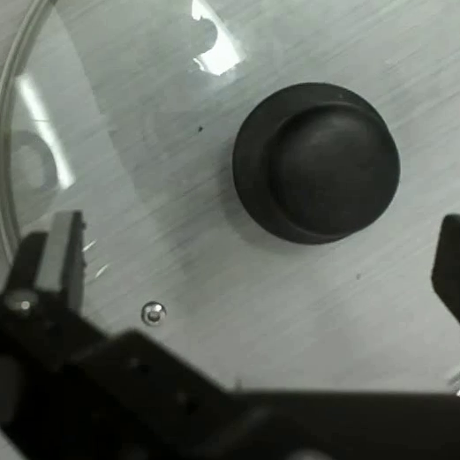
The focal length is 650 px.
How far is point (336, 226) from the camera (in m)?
0.242
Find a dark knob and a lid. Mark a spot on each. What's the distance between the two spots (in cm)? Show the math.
Dark knob: pixel (316, 161), depth ≈ 23.9 cm
Lid: pixel (300, 81), depth ≈ 28.0 cm
Offset across the image ≈ 3.5 cm
Depth offset = 28.0 − 23.9 = 4.1 cm
Straight-line distance = √(offset across the image² + depth offset²) = √(3.5² + 4.1²) = 5.4 cm
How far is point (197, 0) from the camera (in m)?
0.277
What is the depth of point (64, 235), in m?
0.140
